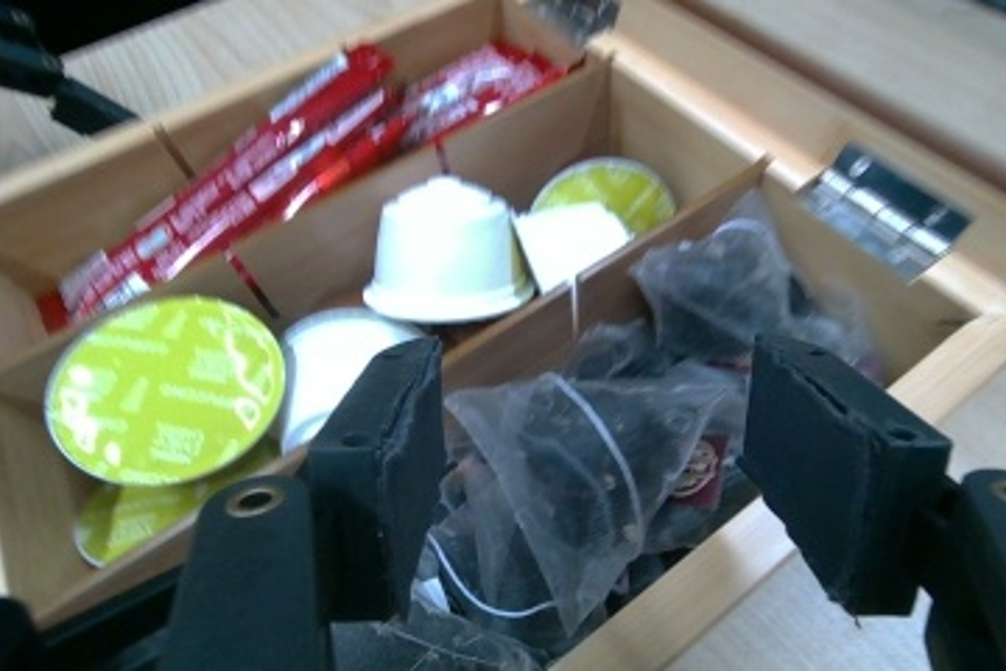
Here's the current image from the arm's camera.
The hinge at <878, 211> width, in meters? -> 0.021 meters
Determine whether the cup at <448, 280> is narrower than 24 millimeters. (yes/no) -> no
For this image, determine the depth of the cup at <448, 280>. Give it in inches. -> 6.7 inches
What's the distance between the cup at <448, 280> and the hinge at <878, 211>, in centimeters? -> 11.8 centimeters
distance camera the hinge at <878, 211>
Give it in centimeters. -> 16.1 centimeters
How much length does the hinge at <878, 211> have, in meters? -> 0.037 meters
